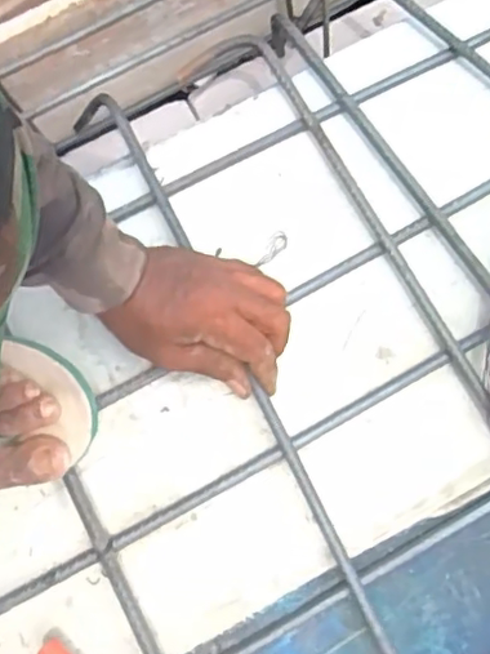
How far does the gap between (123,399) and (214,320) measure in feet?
0.379

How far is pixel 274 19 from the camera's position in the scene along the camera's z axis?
2.211 ft

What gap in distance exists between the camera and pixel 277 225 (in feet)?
2.028

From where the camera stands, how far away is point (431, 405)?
0.571m

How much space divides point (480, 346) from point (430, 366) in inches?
1.69

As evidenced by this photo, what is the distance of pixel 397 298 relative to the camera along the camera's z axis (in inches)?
23.29

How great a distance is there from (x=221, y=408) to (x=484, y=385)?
0.204 m

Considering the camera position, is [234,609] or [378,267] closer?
[234,609]

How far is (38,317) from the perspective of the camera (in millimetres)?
601

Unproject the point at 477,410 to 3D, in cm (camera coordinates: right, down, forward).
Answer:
(18.2, 6.6, 56.8)

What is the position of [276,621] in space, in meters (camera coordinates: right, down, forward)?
(0.024, 0.215, 0.536)

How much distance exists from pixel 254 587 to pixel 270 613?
0.070 feet

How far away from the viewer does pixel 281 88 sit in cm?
64.2

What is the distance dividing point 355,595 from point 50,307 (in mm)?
324

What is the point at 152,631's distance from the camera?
542 mm

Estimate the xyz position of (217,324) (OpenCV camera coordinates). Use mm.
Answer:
(-18, -1, 518)

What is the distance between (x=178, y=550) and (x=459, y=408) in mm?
241

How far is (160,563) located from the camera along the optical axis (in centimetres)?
55.3

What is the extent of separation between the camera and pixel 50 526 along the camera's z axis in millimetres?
563
